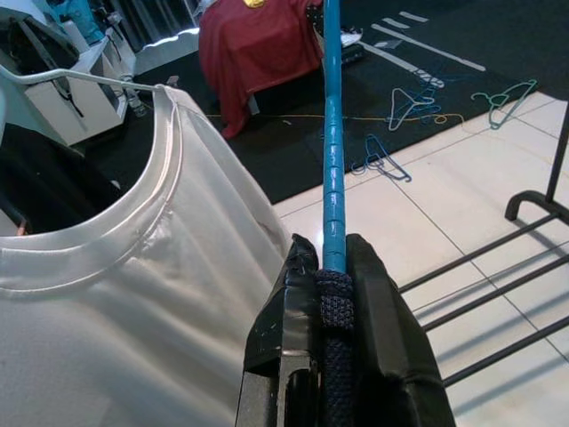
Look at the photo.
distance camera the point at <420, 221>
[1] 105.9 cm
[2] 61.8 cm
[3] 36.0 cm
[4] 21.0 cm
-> [1] 105.9 cm
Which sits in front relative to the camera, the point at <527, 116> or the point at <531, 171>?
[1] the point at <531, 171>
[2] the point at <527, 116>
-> [1] the point at <531, 171>
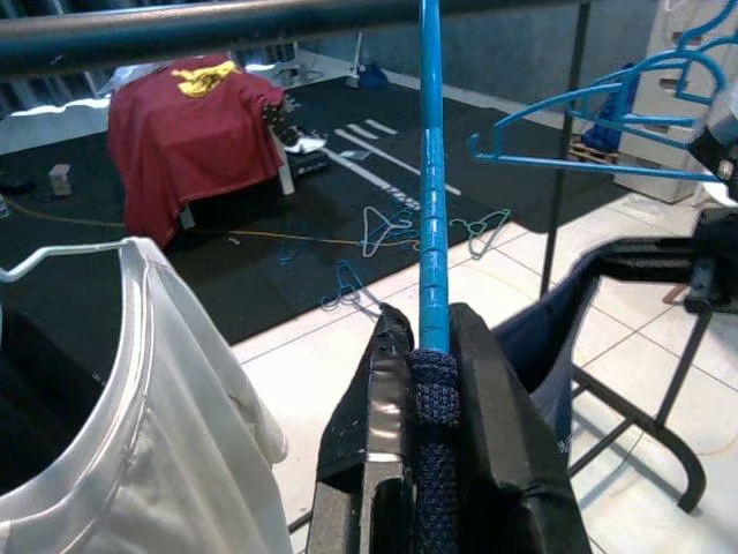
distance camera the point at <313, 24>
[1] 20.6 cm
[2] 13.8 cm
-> [1] 20.6 cm
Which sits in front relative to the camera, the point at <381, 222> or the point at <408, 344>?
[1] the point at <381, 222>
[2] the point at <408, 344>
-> [2] the point at <408, 344>
